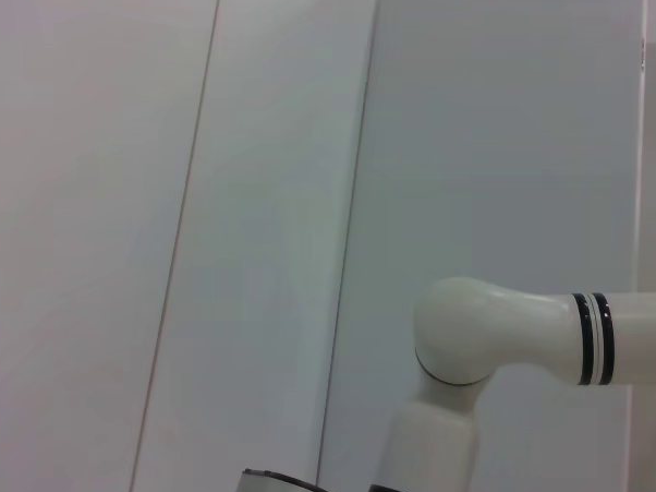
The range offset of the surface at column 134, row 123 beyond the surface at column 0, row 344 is 10.7 cm.
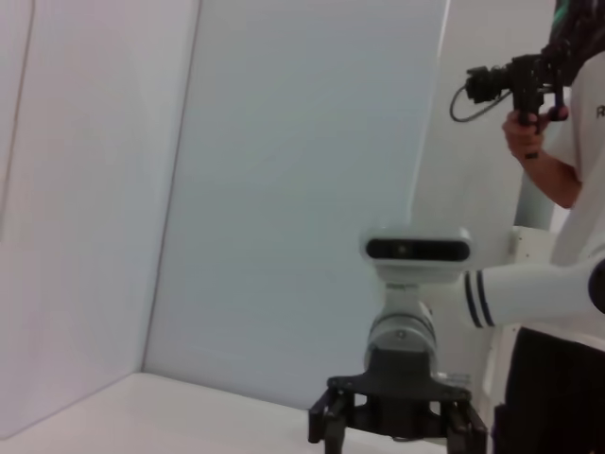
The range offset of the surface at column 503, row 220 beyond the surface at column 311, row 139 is 81.8 cm.
